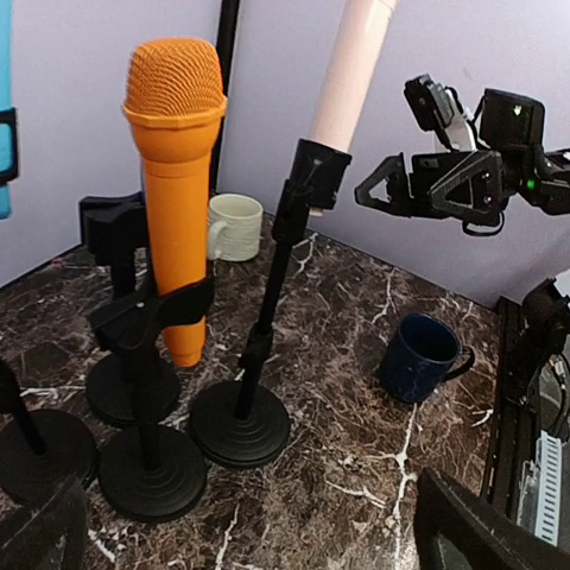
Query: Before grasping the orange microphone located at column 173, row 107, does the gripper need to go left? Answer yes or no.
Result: yes
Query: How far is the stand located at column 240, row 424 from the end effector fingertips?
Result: 33.4 cm
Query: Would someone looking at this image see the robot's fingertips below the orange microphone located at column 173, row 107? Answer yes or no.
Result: yes
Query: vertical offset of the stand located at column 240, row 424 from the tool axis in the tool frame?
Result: down 21.4 cm
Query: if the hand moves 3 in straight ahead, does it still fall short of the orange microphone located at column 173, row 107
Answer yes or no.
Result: yes
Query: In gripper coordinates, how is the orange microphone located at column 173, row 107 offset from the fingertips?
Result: left 3.2 cm, up 9.1 cm, forward 11.7 cm
